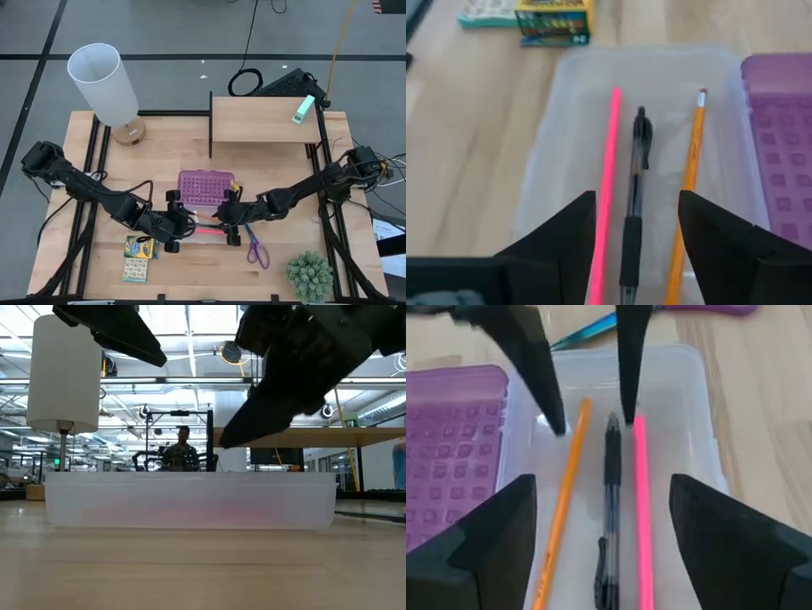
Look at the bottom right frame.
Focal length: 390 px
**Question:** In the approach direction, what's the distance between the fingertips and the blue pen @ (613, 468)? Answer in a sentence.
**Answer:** In the gripper's forward direction, the gap from the tips to the blue pen @ (613, 468) measures 136 millimetres.

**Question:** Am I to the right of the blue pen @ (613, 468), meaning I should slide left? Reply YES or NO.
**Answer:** NO

